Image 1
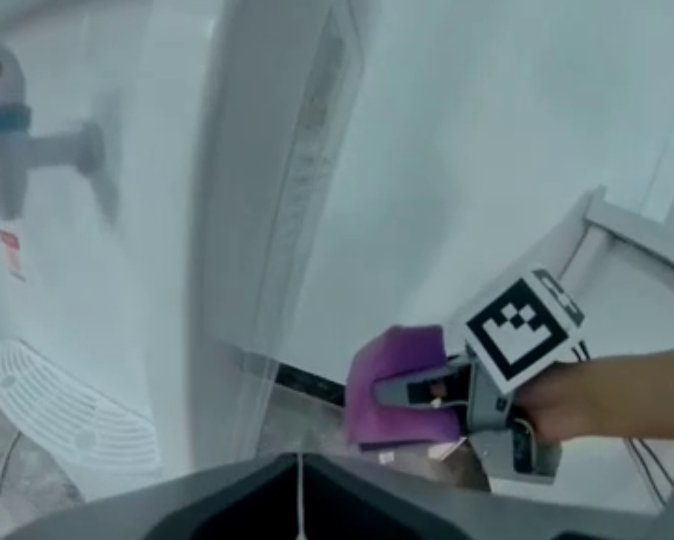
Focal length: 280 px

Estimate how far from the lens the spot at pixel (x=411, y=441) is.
Approx. 9.4 inches.
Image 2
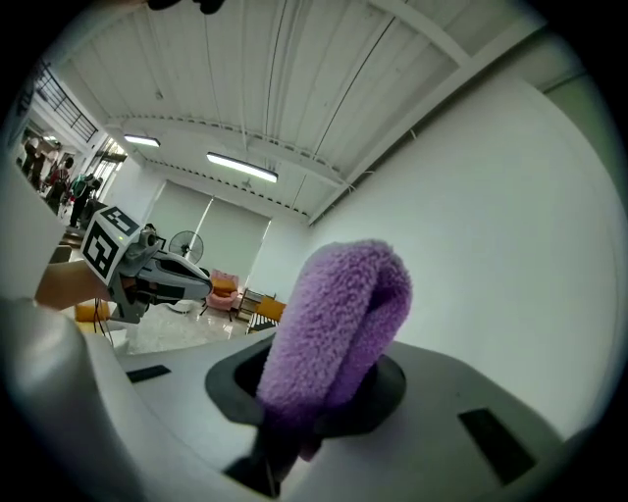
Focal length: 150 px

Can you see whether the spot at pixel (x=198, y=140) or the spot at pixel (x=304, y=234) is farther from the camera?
The spot at pixel (x=304, y=234).
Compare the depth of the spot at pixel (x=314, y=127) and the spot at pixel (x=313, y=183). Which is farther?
The spot at pixel (x=313, y=183).
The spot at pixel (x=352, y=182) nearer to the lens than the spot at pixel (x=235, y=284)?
Yes.
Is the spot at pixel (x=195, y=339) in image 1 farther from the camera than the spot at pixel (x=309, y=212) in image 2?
No.
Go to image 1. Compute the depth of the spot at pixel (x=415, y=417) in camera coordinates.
Approx. 9.3 inches.
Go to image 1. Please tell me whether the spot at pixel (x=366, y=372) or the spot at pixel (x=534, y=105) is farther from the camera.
The spot at pixel (x=534, y=105).
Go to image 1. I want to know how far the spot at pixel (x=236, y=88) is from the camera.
Approx. 3.2 inches.
